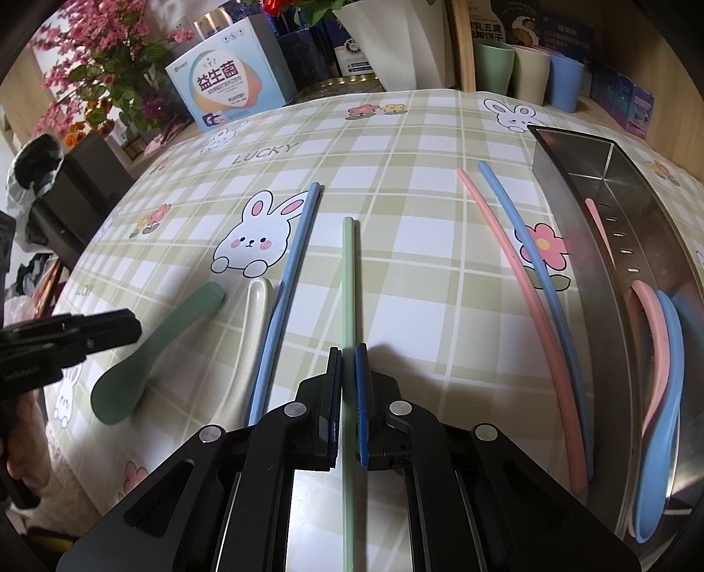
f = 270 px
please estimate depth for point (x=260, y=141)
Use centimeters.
about 31.4 centimetres
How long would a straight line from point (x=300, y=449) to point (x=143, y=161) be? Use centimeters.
about 112.3 centimetres
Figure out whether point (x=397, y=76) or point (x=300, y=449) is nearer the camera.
point (x=300, y=449)
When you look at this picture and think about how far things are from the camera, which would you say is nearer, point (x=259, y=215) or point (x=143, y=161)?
point (x=259, y=215)
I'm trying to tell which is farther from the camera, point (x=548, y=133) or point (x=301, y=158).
point (x=301, y=158)
